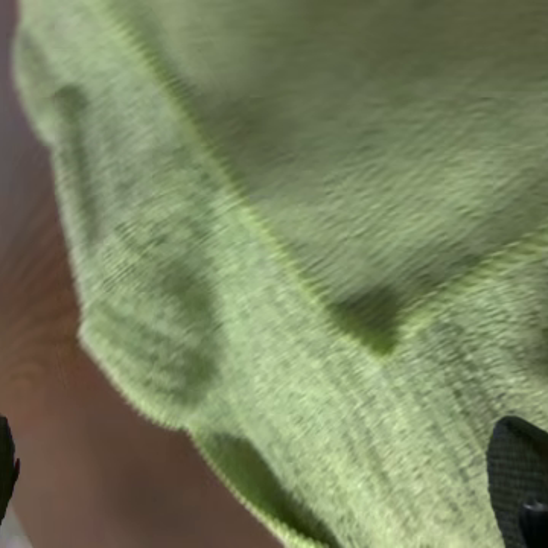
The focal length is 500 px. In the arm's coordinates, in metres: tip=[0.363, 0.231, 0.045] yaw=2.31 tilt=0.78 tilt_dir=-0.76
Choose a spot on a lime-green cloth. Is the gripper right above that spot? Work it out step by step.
Lime-green cloth: pixel (396, 191)
Spot straight below the gripper: (381, 347)
Error right in the image ≈ -0.004 m
Error up in the image ≈ 0.039 m
Image right, in the arm's axes = (cos(yaw), sin(yaw)) = (cos(2.31), sin(2.31)) = (-0.674, 0.739)
Image up, in the arm's axes = (-sin(yaw), cos(yaw)) = (-0.739, -0.674)
Move = error right × image right + error up × image up = -0.004 × (-0.674, 0.739) + 0.039 × (-0.739, -0.674) = (-0.026, -0.029) m
Goal = tip + move = (0.363, 0.231) + (-0.026, -0.029) = (0.337, 0.202) m
Length of the move = √((-0.026)² + (-0.029)²) = 0.039 m
Lined up (within 0.02 m)? 0.039 ≥ 0.02, so no
